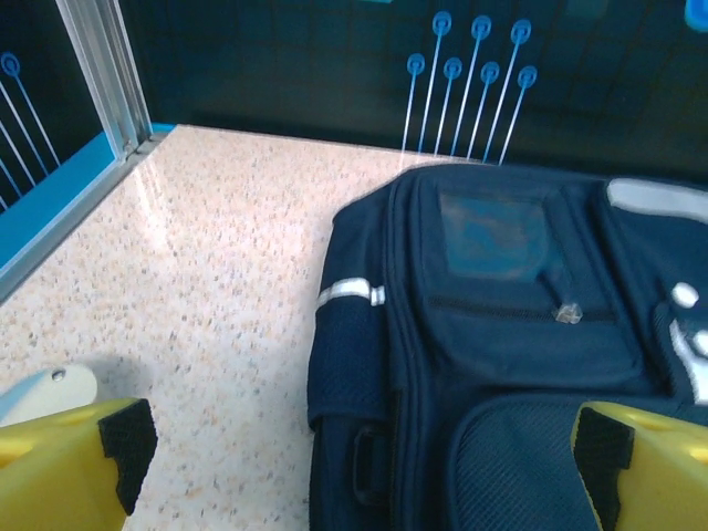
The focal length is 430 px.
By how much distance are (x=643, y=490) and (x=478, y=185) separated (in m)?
0.274

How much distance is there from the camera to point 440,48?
0.420 m

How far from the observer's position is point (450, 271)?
0.259 m

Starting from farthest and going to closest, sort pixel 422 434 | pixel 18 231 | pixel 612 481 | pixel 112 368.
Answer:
1. pixel 18 231
2. pixel 112 368
3. pixel 422 434
4. pixel 612 481

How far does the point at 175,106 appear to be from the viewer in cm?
49.8

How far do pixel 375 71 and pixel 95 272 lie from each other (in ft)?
1.057

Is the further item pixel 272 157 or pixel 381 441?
pixel 272 157

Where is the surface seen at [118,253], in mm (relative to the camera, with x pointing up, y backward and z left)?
(9, -331, 182)

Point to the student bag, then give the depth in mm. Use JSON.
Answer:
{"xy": [497, 332], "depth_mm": 228}

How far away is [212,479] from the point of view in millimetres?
214

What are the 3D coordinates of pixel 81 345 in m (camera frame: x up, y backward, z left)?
(-0.051, -0.268, 0.172)

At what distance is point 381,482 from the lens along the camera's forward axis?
0.190m

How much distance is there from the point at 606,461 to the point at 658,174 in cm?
51.0

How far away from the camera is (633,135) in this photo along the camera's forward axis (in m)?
0.452

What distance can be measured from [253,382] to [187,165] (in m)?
0.265

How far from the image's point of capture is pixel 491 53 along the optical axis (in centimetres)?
41.8

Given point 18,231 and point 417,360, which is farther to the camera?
point 18,231

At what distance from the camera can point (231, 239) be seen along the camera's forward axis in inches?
13.78
